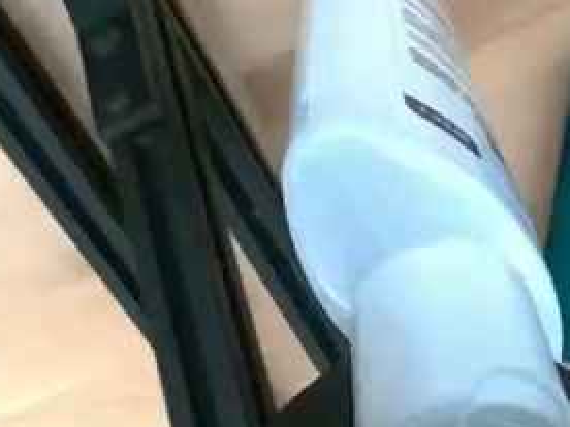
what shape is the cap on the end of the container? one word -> cylindrical
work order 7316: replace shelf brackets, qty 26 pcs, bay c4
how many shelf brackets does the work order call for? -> 26 pcs
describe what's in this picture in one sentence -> a close-up of a white plastic bottle with dark printing on its side, next to some crossing black bars over a tan surface, with a bit of teal at the right edge.
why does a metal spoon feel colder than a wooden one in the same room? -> metal conducts heat away from your hand faster than wood does.
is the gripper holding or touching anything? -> its dark parts are right beside a white plastic bottle, but it's not clear whether they're touching it.
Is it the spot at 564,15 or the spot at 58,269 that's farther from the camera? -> The spot at 58,269.
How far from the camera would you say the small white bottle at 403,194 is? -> 10.1 centimetres.
